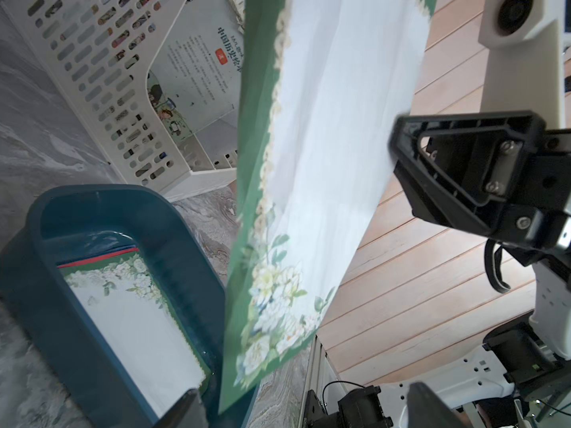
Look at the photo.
> Moving the dark teal storage box at (x=84, y=221) away from the photo's centre by pushing: which side is the pusher on, right or left?
Right
> If a hand at the photo's centre reaches for the dark teal storage box at (x=84, y=221), does it go left or right?
Left
